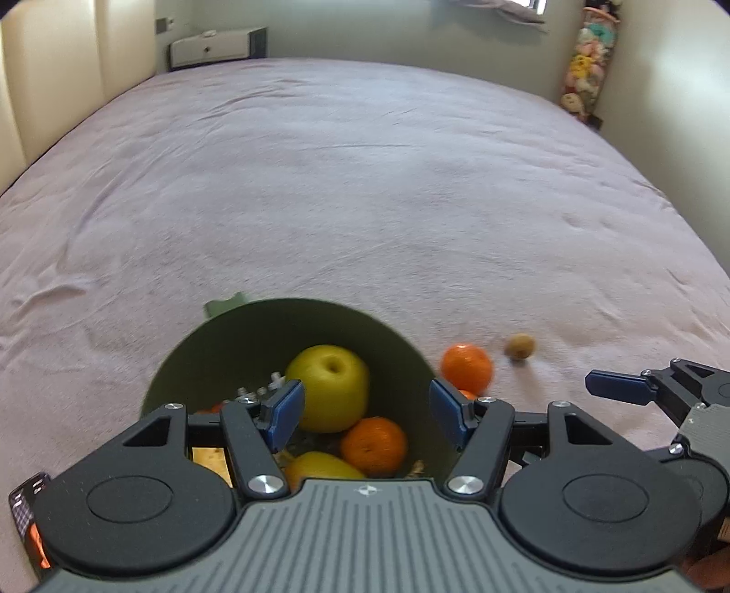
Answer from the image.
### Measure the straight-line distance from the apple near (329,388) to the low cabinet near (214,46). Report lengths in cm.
approximately 195.5 cm

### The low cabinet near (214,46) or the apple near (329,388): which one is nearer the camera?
the apple

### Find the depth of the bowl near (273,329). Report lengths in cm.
approximately 24.1 cm

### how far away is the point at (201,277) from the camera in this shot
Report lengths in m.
approximately 0.342 m

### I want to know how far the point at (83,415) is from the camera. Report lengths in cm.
approximately 22.1 cm

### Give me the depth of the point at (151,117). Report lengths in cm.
approximately 68.9 cm

